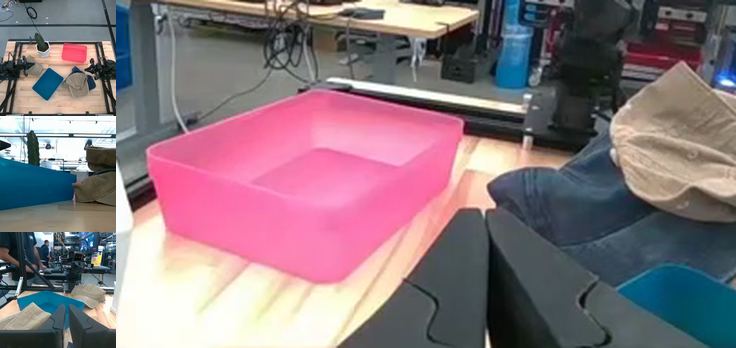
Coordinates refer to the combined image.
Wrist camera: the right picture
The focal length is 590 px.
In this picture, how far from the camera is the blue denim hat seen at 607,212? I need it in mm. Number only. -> 456
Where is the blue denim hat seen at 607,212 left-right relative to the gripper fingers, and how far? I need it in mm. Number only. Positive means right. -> 125
